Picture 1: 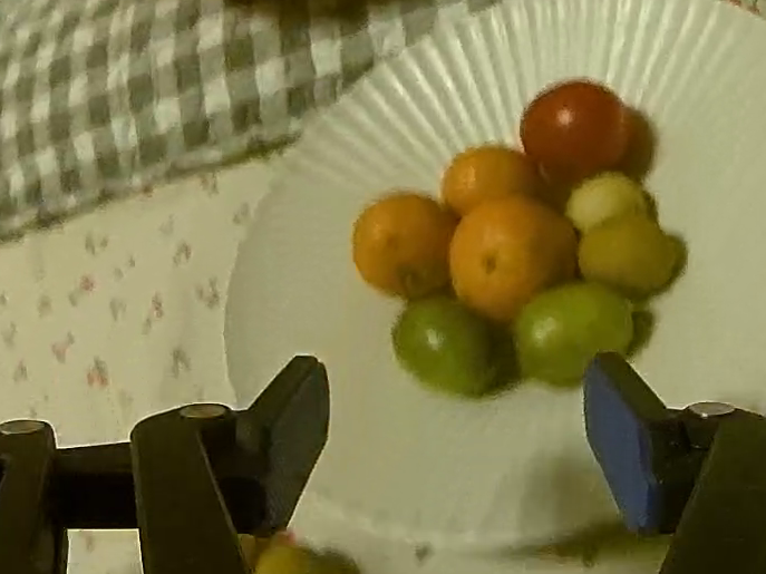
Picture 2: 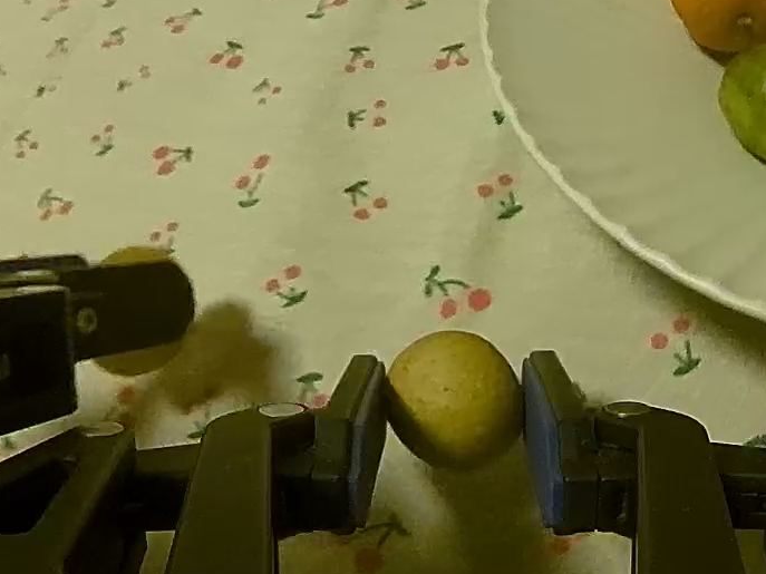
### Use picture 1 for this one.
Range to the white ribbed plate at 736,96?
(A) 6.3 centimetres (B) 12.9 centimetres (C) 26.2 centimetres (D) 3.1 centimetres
(C)

